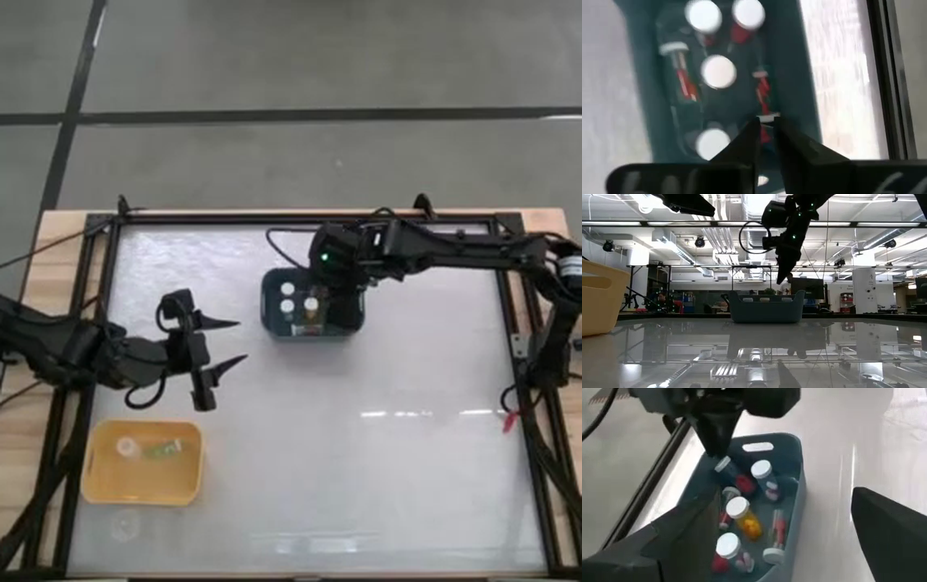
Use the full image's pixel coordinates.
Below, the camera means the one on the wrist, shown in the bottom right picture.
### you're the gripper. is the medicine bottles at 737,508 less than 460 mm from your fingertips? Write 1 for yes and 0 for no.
1

